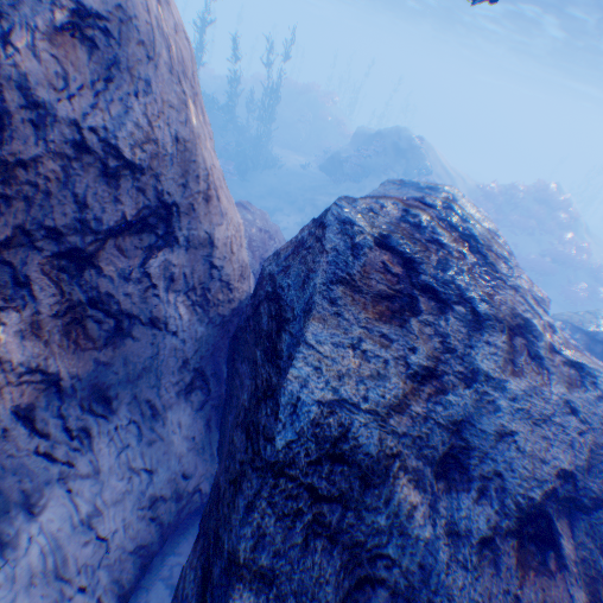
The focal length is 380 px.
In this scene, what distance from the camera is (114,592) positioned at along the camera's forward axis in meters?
4.04

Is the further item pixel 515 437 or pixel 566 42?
pixel 566 42

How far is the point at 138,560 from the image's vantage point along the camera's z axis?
4.38 metres

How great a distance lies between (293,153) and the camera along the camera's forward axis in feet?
95.1

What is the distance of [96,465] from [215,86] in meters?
35.6

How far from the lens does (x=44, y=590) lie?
3.46 metres

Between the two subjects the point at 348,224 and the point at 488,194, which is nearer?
the point at 348,224

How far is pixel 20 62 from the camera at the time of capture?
301cm

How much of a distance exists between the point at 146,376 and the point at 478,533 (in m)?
3.72

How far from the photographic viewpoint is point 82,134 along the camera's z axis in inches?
134

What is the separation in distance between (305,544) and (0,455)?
267 cm

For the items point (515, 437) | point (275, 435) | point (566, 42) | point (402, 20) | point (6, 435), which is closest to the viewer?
point (275, 435)

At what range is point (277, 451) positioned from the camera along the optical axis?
2.87 metres

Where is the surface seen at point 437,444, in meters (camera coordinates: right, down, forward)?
(1.23, 1.29, 3.49)

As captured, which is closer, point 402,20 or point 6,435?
point 6,435

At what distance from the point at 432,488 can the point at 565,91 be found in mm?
61745

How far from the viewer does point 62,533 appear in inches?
146

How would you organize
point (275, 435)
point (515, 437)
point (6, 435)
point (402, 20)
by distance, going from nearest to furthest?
point (275, 435) < point (6, 435) < point (515, 437) < point (402, 20)

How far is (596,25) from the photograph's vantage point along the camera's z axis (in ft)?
65.1

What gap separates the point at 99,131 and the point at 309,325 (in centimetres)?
265

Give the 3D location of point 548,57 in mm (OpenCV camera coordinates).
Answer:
(21380, -21124, 31533)

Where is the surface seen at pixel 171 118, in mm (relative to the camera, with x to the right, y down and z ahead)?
(-1377, -1953, 3964)

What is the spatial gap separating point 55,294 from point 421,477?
373 centimetres
